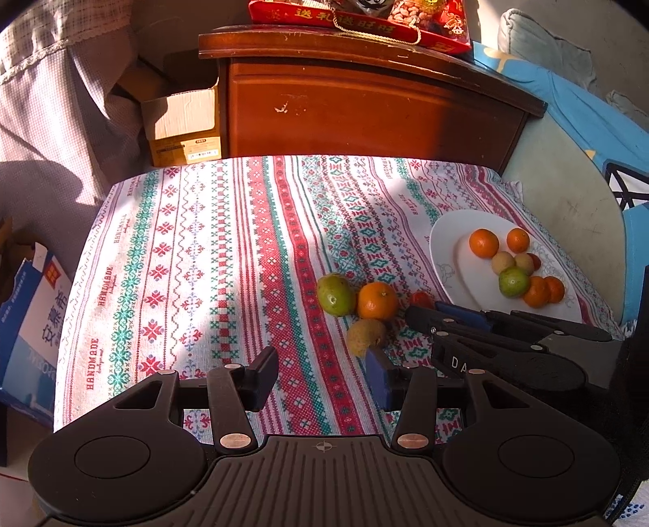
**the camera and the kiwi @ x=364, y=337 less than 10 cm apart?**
No.

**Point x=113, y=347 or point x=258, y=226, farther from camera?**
point x=258, y=226

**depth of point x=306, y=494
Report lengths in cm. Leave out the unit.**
4.4

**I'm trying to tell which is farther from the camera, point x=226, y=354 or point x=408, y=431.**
point x=226, y=354

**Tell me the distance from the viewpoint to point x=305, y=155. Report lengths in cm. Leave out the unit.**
36.6

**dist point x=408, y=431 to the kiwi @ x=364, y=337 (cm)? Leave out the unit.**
13.3

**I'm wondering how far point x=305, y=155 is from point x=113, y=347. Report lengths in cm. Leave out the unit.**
30.9

